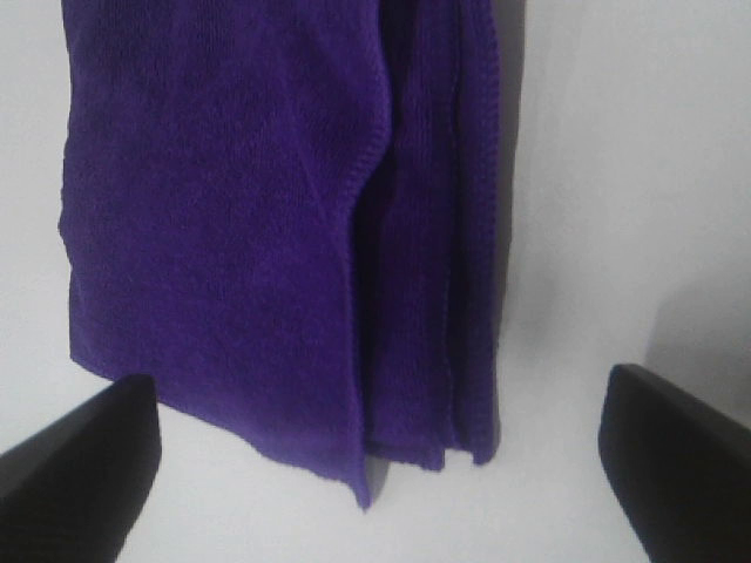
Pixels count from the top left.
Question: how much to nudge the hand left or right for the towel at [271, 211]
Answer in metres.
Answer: Maybe 0.030 metres left.

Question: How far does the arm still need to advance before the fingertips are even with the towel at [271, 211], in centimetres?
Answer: It's 7.1 centimetres.

